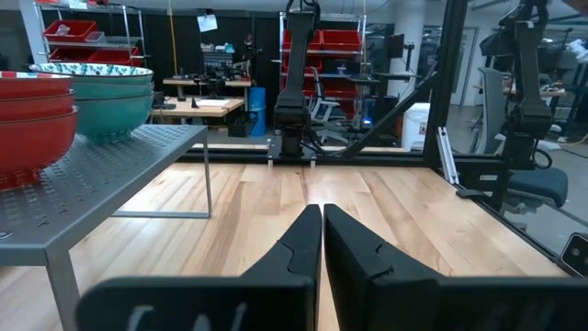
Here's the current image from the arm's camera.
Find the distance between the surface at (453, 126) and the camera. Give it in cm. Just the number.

401.3

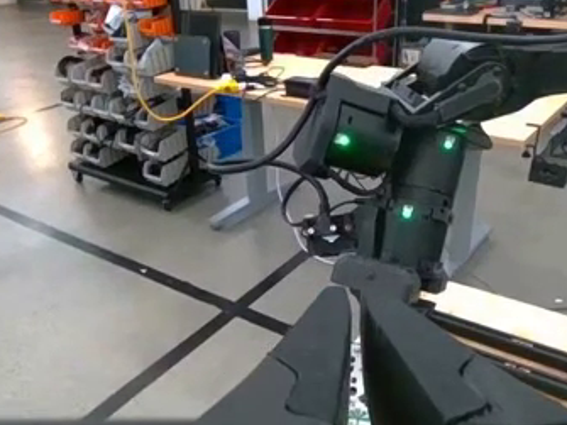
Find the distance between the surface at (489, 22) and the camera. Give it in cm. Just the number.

432.3

